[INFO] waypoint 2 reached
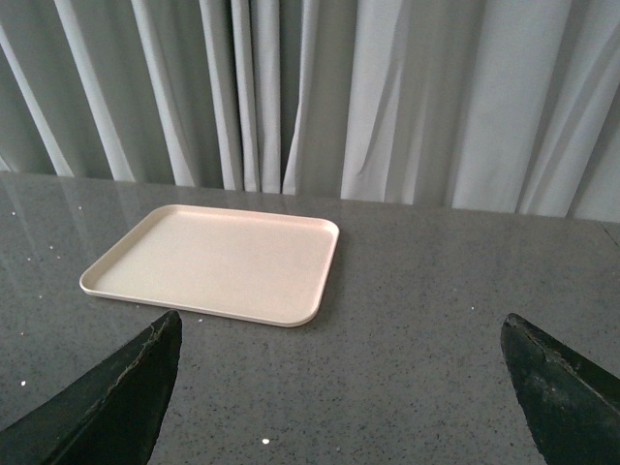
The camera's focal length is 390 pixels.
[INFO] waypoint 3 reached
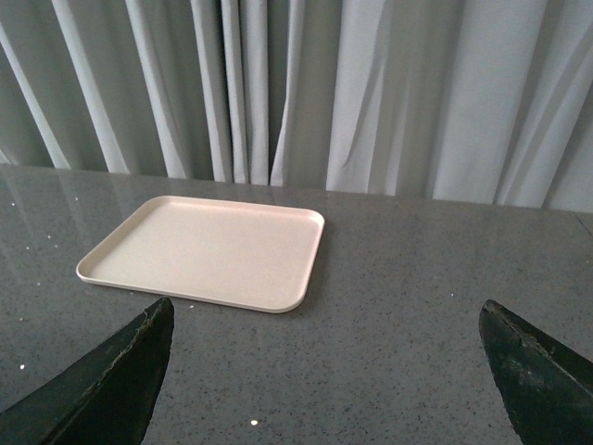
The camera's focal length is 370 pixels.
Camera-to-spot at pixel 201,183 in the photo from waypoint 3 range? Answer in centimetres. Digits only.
72.0

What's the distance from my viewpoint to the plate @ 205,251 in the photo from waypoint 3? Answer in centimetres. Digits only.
52.3

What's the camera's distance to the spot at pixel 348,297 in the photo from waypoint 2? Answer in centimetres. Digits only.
46.8

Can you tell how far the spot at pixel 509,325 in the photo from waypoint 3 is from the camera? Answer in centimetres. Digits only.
8.7

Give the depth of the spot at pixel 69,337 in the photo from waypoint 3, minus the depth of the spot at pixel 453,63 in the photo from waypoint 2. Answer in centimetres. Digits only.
-14.8

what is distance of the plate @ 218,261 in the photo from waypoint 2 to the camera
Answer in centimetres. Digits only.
52.6

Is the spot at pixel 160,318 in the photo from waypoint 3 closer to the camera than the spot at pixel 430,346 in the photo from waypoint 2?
yes

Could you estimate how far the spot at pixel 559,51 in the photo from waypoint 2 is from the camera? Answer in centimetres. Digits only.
49.1

